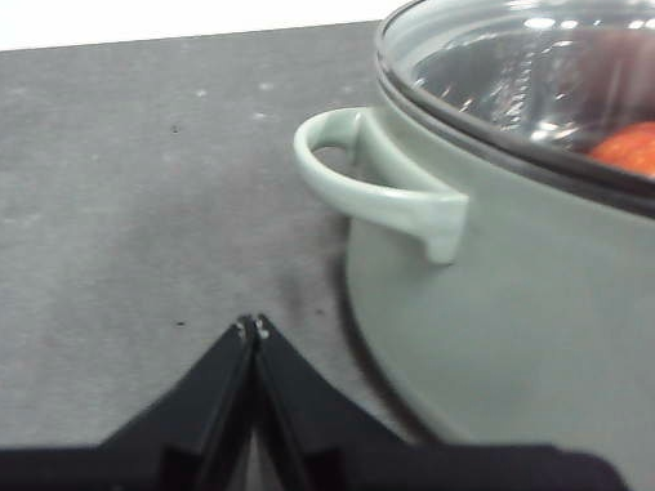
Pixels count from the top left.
In the wrist view, how should the gripper be shifted to sit in line with the lid at (533,49) (mm)? Use a full sentence.

Depth aside, aligning with the lid at (533,49) needs a move of 141 mm to the right and 47 mm up.

In the wrist view, how should the gripper be shifted to sit in line with the orange pumpkin at (629,150) (mm)? Use a full sentence.

Depth aside, aligning with the orange pumpkin at (629,150) needs a move of 146 mm to the right and 16 mm up.

How far must you still advance to be level with the lid at (533,49) (mm)? Use a full sentence.

The remaining forward travel before the fingers are even with the lid at (533,49) is 192 mm.

By how much should the gripper move forward to bring its tips level with the orange pumpkin at (629,150) (mm)? Use a full sentence.

Counting only the direction the gripper points, the orange pumpkin at (629,150) is ahead of the jaw tips by 108 mm.

